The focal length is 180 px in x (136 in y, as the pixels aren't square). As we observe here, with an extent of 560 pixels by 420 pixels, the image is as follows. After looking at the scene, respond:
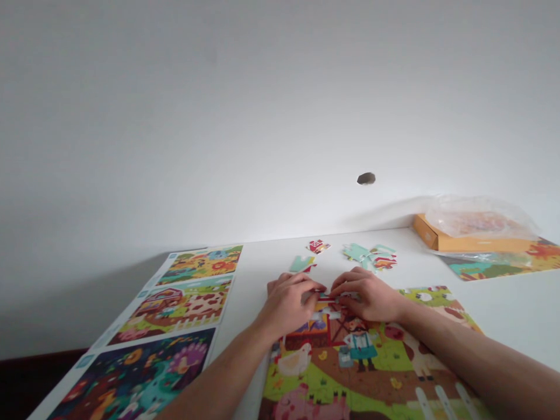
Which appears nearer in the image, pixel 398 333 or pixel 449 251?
pixel 398 333

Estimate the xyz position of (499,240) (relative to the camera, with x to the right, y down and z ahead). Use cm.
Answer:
(49.5, 9.7, 29.2)

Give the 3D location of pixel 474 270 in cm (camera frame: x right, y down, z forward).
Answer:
(39.4, 17.0, 28.0)

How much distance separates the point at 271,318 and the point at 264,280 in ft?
0.425

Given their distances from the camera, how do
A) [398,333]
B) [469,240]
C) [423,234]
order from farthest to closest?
[423,234] > [469,240] > [398,333]

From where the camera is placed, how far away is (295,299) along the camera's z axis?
291 mm

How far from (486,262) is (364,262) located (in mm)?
261

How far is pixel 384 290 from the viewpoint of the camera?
0.842ft

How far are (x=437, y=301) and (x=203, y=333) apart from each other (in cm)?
38.8

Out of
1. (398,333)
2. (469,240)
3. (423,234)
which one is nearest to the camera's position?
(398,333)

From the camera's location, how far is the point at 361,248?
42.5 cm

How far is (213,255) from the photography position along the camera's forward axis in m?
0.528

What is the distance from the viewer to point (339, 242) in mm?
471

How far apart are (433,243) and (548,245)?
28.9 centimetres

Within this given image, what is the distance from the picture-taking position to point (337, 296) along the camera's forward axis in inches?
12.45

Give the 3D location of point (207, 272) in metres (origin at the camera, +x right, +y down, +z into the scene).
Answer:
(-0.151, 0.181, 0.475)

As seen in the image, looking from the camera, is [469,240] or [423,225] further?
[423,225]

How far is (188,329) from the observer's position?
350 mm

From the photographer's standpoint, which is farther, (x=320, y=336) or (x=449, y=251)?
(x=449, y=251)

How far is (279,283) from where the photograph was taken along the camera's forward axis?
34.8 cm

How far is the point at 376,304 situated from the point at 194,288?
1.171ft

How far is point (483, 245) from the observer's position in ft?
0.988

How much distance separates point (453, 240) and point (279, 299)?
39.5cm
